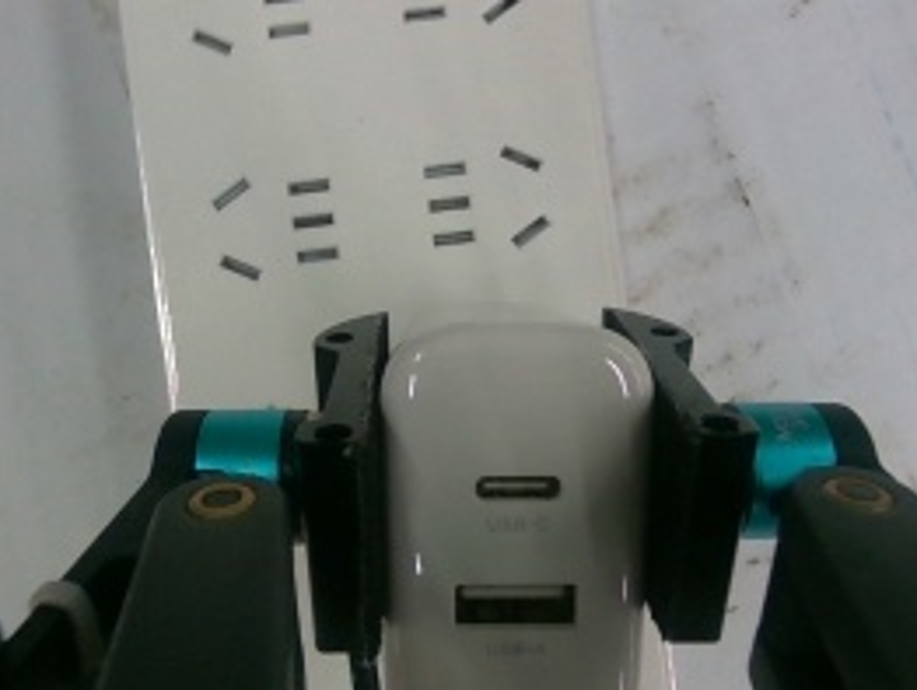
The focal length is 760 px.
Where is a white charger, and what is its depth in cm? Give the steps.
Location: (512, 394)
Edges: (390, 541), (642, 541)
Size in the image = 642 − 390 = 252 px
True size ≈ 3.2 cm
Depth = focal length × true size / size in the image = 760 × 3.2 / 252 = 9.7 cm
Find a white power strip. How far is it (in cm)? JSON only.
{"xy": [376, 166], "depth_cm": 13.8}
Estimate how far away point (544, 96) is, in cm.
13.8
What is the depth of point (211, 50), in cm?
13.9
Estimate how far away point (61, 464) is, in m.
0.166
